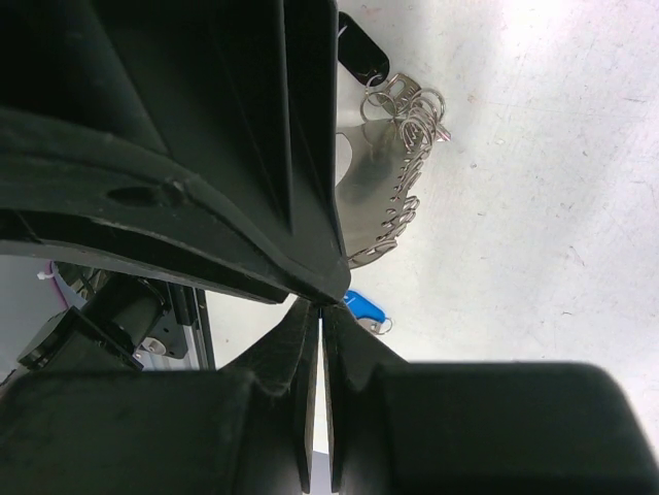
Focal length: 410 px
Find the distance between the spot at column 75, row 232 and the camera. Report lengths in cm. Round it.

7

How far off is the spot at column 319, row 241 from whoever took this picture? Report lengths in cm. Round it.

11

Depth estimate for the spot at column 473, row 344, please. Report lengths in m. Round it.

0.36

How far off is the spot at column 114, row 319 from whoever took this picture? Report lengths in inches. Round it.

14

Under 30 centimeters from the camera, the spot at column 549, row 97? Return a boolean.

true

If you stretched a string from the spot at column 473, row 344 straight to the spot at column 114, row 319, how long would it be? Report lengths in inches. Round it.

12

